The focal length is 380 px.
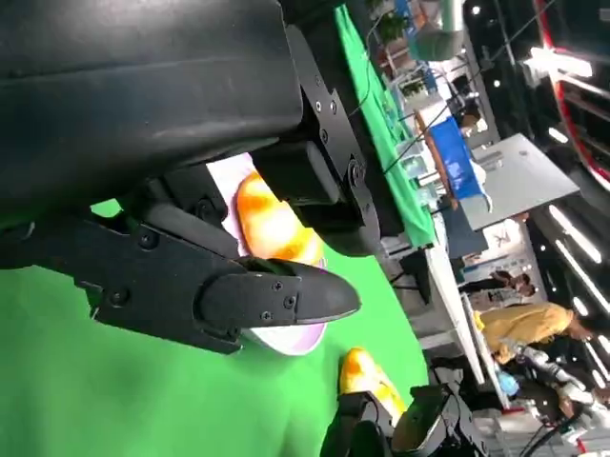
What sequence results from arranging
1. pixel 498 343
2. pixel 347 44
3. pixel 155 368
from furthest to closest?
pixel 498 343, pixel 347 44, pixel 155 368

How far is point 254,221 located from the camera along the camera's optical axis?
1.023ft

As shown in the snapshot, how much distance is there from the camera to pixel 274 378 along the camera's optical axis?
11.41 inches

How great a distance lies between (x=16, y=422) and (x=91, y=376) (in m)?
0.032

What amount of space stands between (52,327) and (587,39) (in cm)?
622.0

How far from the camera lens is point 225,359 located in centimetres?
24.9

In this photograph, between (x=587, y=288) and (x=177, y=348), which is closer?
(x=177, y=348)

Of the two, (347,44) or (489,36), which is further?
(489,36)

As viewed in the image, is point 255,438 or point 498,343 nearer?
point 255,438

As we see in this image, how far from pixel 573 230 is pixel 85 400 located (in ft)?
20.698

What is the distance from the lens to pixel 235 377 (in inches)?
9.88

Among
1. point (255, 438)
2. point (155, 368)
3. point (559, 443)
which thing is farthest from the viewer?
point (559, 443)

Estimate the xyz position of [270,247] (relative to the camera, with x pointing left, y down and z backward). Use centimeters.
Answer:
(3.3, 1.4, -31.0)

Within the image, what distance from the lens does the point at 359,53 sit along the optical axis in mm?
948

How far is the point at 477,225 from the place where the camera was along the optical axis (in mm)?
1364

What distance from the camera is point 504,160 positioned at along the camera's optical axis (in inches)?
59.75

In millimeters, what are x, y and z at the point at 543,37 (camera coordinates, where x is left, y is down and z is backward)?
(-3288, -2725, -5219)

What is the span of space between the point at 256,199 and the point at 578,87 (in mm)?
6282

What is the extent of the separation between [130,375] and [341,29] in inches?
33.40

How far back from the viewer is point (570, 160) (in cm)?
558.4

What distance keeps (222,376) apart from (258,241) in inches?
4.38

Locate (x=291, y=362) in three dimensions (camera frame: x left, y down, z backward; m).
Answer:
(0.016, 0.114, -0.322)

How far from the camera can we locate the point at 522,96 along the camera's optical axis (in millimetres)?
5630
